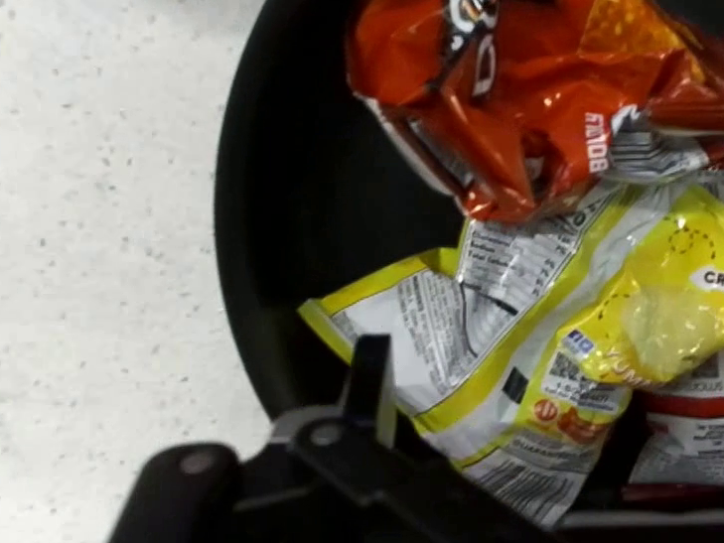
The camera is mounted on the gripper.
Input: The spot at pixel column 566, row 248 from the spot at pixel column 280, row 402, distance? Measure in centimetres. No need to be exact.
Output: 11
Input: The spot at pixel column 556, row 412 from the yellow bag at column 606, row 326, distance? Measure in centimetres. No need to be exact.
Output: 3
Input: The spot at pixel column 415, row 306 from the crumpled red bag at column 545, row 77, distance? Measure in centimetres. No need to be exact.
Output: 9
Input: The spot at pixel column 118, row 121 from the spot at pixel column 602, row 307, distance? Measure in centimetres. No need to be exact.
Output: 19
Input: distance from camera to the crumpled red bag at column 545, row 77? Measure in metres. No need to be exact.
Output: 0.20
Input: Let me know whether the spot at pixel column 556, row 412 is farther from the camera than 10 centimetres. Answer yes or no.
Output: Yes
